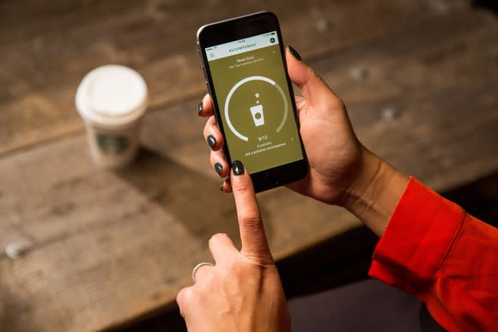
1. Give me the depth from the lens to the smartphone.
74.1 centimeters.
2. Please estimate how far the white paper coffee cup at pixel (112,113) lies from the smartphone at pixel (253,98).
13.8 centimeters.
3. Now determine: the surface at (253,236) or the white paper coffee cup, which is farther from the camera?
The white paper coffee cup.
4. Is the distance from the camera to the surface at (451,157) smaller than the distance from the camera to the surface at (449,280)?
No.
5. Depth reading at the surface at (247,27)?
73.3 centimeters.
